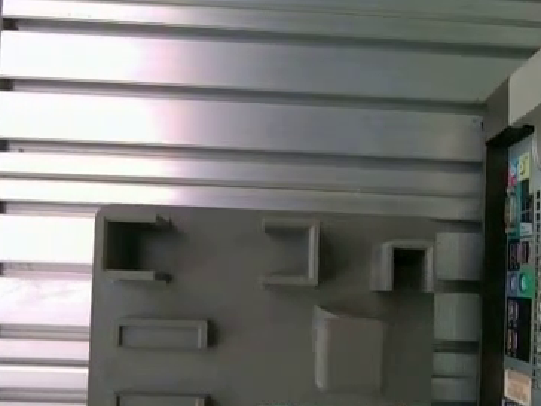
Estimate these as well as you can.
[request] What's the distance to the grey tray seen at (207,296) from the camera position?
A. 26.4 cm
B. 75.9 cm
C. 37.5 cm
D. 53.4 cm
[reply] C.
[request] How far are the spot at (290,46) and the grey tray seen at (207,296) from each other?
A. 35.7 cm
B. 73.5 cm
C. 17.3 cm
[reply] C.
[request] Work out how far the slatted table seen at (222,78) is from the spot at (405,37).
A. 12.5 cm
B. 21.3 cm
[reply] A.
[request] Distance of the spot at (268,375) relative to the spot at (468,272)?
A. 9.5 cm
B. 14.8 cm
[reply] B.
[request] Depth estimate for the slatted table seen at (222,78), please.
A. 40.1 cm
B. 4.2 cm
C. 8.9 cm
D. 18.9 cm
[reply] A.
